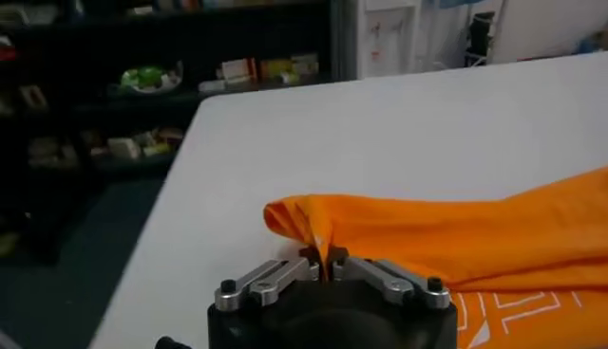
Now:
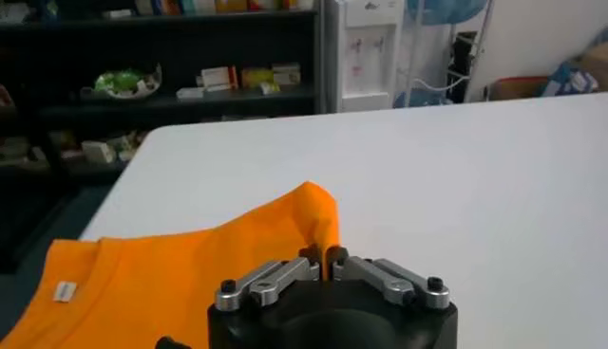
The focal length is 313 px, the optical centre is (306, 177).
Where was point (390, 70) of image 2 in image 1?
[410, 53]
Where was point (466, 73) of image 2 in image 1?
[485, 54]
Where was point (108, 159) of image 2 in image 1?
[133, 155]
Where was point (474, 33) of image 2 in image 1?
[492, 14]
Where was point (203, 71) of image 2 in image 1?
[223, 64]
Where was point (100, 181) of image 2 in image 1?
[126, 177]
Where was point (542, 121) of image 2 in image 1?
[590, 73]
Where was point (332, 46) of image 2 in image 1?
[350, 32]
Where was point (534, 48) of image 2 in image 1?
[553, 26]
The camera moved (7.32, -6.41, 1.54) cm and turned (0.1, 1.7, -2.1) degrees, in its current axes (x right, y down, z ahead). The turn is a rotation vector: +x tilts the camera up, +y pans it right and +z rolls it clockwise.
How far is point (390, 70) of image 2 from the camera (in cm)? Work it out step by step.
Same point in image 1: (410, 53)
Lens distortion: small
Without the rotation = (410, 53) rotated by (-0.1, -1.7, 2.1) degrees = (404, 58)
Shift in x = 404 - 390 = 14 px
Pixels from centre = 404 - 306 = 98 px
Depth = (focal length * move right - pixels from centre * move ahead) / shift = (313 * 7.32 - 98 * 1.54) / 14 = (2291.16 - 150.92) / 14 = 2140.24 / 14 = 152.9 cm
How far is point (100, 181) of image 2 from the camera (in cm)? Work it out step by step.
Same point in image 1: (126, 177)
Lens distortion: small
Without the rotation = (126, 177) rotated by (-0.1, -1.7, 2.1) degrees = (114, 171)
Shift in x = 114 - 100 = 14 px
Pixels from centre = 114 - 306 = -192 px
Depth = (focal length * move right - pixels from centre * move ahead) / shift = (313 * 7.32 - (-192) * 1.54) / 14 = (2291.16 - (-295.68)) / 14 = 2586.84 / 14 = 184.8 cm
